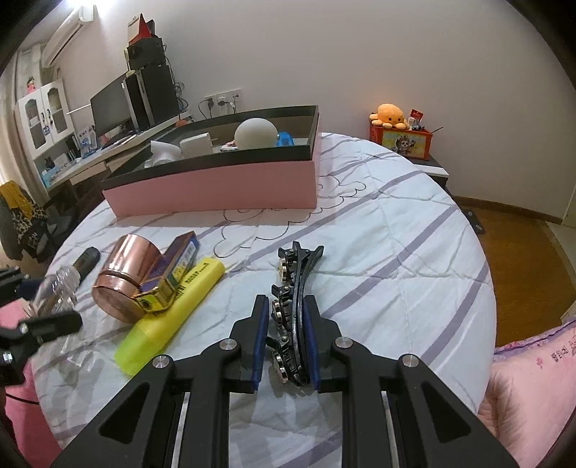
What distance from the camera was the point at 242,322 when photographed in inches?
3.68

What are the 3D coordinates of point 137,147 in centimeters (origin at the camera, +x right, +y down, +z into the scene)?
(-70.9, -48.1, 82.6)

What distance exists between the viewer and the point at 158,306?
0.116 meters

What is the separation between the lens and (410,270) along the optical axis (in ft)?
0.432

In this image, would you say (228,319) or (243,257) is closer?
(228,319)

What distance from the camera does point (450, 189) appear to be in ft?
4.070

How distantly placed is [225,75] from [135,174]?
1.237 meters

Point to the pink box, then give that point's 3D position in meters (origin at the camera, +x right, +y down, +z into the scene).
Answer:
(216, 187), at (-0.064, -0.056, 0.200)

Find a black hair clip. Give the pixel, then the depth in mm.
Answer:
[293,288], 121 mm

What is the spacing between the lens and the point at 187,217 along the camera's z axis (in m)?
0.216

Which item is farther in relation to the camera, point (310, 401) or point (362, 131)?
point (362, 131)

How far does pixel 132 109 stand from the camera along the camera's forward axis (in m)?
0.839

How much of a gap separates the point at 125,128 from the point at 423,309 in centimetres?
185.8

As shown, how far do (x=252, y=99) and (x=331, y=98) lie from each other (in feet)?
1.517

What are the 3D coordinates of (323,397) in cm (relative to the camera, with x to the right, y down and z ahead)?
(1.9, 7.0, 8.6)

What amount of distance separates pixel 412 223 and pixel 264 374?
15.9cm

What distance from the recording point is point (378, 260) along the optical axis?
14.2 cm

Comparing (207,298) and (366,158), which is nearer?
(207,298)

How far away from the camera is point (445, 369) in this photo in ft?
0.263

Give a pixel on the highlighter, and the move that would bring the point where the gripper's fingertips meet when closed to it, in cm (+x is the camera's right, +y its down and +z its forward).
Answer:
(173, 313), offset (-6.9, 0.4, -0.9)
